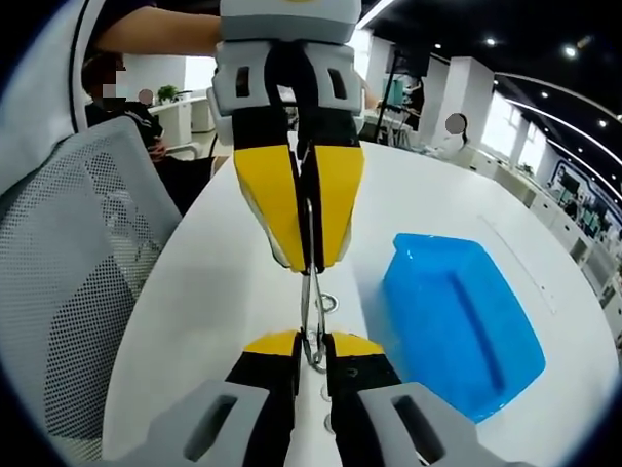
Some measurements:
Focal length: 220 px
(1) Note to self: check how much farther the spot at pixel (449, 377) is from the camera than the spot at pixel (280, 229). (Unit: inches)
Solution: 1.9 inches.
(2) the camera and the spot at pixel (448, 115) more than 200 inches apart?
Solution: No.
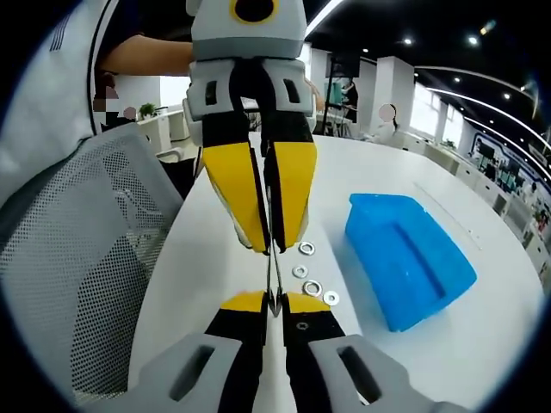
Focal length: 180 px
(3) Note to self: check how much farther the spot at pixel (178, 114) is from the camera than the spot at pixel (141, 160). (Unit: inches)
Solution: 111.6 inches.
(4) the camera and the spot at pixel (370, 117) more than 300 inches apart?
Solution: No.
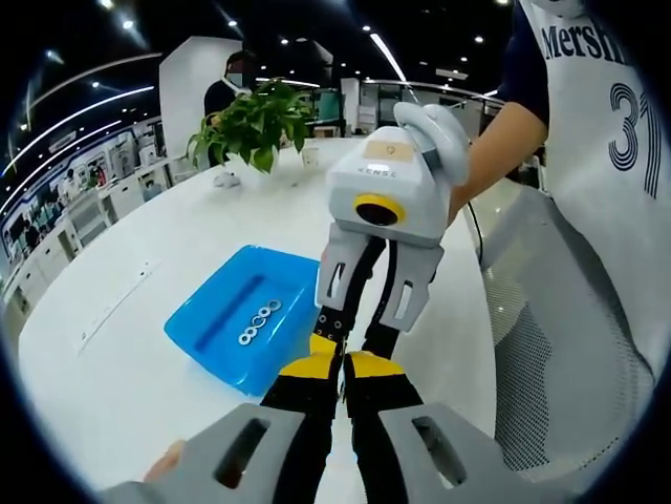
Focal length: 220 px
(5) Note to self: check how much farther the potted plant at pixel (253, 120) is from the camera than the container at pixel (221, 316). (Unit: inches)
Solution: 8.3 inches.
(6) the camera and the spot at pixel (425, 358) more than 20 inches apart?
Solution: No.
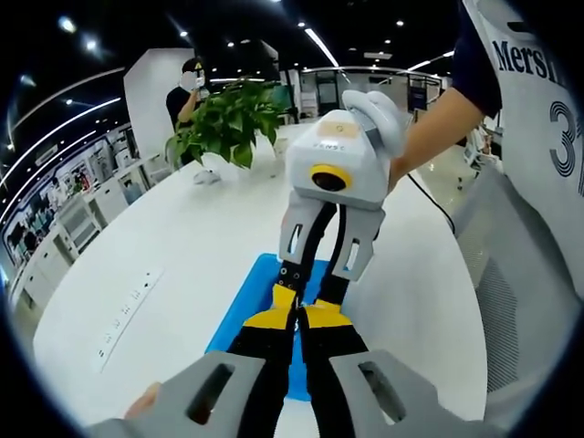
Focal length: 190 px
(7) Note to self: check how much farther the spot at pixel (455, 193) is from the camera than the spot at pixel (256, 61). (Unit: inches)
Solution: 18.8 inches.
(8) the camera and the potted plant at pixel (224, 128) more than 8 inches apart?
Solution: Yes.
